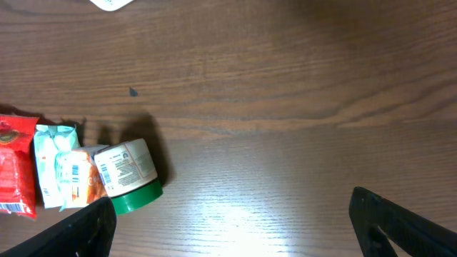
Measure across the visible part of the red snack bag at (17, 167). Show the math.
Physical span ≈ 15.0 cm
Edge pixels: (17, 213), (19, 116)
Span in the image = √((19 - 17)² + (213 - 116)²) = 97 px
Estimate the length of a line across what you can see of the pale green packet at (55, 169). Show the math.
Physical span ≈ 12.7 cm
Edge pixels: (54, 207), (57, 125)
Span in the image = √((57 - 54)² + (207 - 125)²) = 82 px
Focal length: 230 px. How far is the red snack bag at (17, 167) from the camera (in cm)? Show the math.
Depth = focal length × physical span / span in the image = 230 × 15.0 / 97 = 35.6 cm
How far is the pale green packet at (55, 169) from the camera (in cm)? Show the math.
Depth = focal length × physical span / span in the image = 230 × 12.7 / 82 = 35.6 cm
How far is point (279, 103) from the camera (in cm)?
30.9
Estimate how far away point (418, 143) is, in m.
0.285
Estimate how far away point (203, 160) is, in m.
0.330
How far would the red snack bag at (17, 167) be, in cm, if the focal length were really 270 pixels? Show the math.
Depth = focal length × physical span / span in the image = 270 × 15.0 / 97 = 41.8 cm
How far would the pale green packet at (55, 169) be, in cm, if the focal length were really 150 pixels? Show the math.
Depth = focal length × physical span / span in the image = 150 × 12.7 / 82 = 23.2 cm
